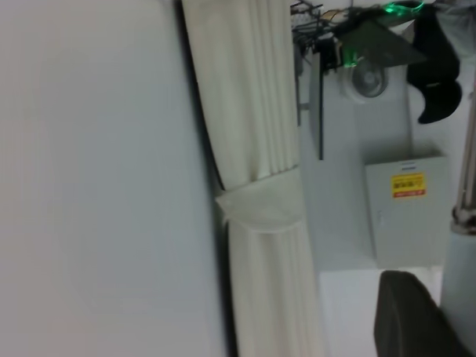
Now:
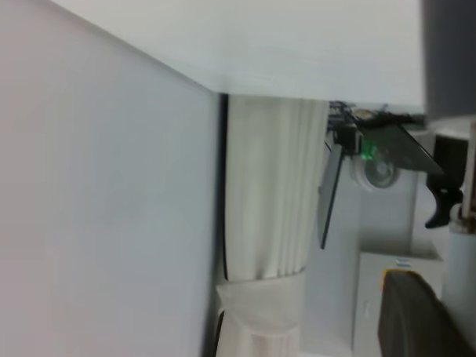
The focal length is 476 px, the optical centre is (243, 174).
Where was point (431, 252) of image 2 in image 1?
[434, 150]
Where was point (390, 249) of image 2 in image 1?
[393, 156]
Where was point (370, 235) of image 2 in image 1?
[371, 148]
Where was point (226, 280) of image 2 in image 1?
[223, 190]
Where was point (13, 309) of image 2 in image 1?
out of view
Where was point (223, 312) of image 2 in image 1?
[227, 221]
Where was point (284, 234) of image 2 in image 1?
[268, 132]
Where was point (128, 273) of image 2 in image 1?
[113, 174]
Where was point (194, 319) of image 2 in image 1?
[199, 228]
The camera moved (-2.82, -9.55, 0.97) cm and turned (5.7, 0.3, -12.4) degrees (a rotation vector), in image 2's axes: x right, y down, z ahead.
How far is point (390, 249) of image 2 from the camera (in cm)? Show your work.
In image 1: (393, 156)
Lens distortion: small
Without the rotation = (393, 156) rotated by (-5.7, -0.3, 12.4) degrees = (386, 236)
Parallax in y = 236 - 249 = -13 px
Pixels from centre = 236 - 174 = 62 px
Depth = (focal length × move down - pixels from centre × move ahead) / parallax = (476 × (-9.55) - 62 × 0.97) / (-13) = (-4545.8 - 60.14) / (-13) = -4605.94 / (-13) = 354.3 cm
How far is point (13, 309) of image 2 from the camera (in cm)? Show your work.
In image 1: out of view, so can't triangulate
Depth by eye ≈ 37.7 cm
